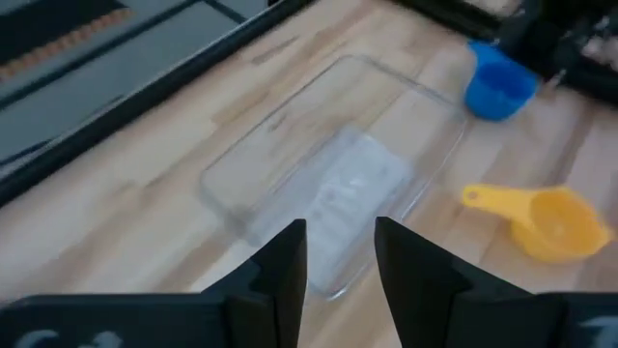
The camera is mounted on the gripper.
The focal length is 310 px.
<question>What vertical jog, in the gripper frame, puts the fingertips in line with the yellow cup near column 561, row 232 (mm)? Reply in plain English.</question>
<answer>The gripper's vertical error to the yellow cup near column 561, row 232, expressed in its own frame, is 124 mm down.</answer>
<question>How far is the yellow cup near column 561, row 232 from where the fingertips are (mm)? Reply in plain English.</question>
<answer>The fingertips are 367 mm from the yellow cup near column 561, row 232.</answer>
